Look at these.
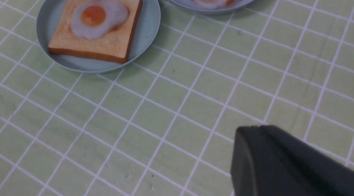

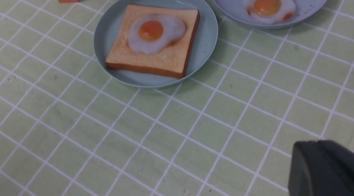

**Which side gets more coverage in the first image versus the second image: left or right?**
right

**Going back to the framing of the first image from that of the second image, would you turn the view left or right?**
right

